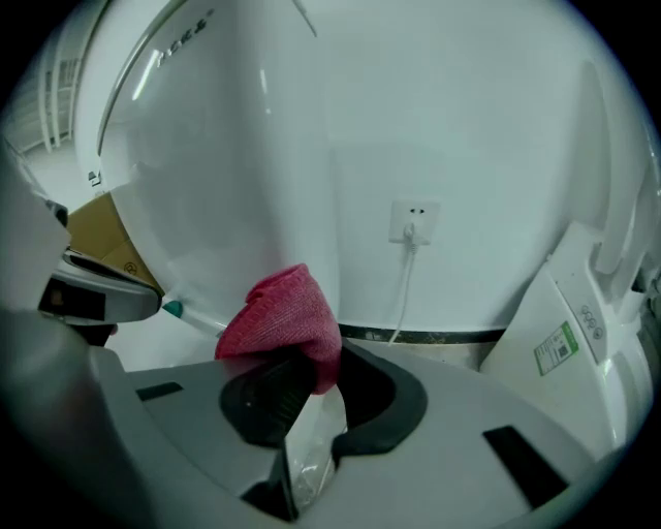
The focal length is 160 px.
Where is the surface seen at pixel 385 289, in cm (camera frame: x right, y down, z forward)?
(13.5, 6.6, 36.2)

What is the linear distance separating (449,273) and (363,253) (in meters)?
0.212

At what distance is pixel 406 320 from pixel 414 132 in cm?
44.5

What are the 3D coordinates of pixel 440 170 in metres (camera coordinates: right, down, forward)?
(0.181, -0.150, 0.202)

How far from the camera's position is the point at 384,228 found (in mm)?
282

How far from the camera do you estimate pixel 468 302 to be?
0.344 metres

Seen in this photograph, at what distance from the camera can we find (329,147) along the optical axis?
8.65 inches

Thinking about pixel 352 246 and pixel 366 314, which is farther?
pixel 366 314

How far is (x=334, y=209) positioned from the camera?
0.913 ft

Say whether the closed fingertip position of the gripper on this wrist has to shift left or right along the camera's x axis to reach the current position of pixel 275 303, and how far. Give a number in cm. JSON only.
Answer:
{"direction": "left", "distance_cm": 2.1}

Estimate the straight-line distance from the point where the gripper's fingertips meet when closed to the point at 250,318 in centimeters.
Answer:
5.2

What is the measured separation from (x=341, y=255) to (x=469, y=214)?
274 millimetres

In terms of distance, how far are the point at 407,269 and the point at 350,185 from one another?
0.212 m

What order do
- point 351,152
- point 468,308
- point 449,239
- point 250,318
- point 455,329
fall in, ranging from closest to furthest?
point 250,318, point 351,152, point 449,239, point 468,308, point 455,329

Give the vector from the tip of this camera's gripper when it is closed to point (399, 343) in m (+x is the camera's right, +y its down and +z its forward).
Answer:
(0.235, 0.213, 0.349)

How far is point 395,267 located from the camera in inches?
12.76

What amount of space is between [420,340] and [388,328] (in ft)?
0.431

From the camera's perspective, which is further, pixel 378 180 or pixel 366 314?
pixel 366 314

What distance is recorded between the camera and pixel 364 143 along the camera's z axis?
0.206m

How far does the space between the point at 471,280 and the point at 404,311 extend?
0.192 m

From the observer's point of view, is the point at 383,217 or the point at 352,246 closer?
the point at 383,217

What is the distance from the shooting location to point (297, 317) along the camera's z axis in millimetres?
77

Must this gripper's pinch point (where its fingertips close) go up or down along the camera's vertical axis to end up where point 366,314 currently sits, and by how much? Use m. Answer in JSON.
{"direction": "down", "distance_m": 0.093}

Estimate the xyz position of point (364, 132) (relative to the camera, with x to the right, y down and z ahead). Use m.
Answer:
(0.053, -0.200, 0.197)

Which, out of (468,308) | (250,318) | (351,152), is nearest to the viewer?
(250,318)

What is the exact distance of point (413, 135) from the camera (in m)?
0.182

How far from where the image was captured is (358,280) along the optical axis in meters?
0.359
